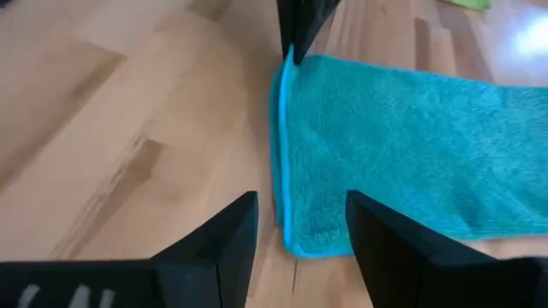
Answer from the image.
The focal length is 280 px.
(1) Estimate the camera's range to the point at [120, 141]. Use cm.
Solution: 15.4 centimeters
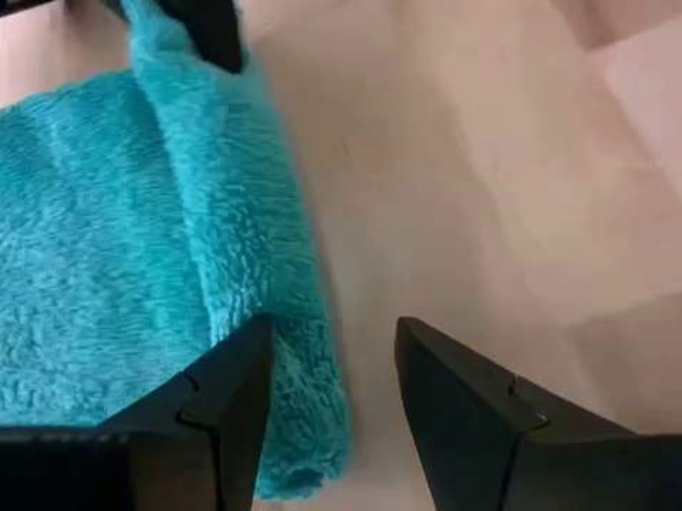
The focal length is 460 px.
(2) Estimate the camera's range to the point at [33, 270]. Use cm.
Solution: 14.7 centimeters
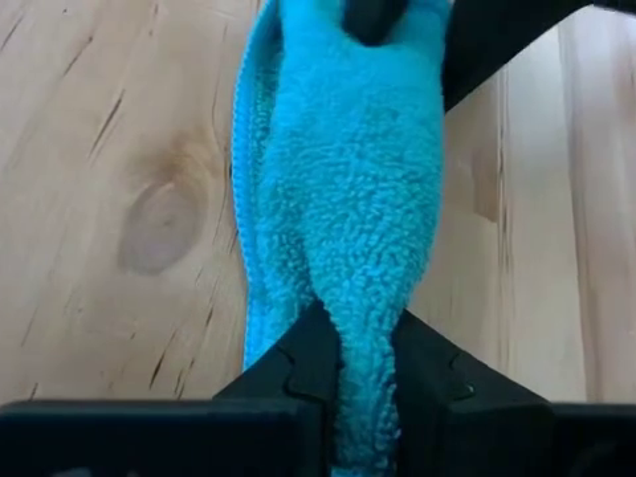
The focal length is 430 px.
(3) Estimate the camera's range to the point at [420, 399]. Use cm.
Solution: 6.6 centimeters
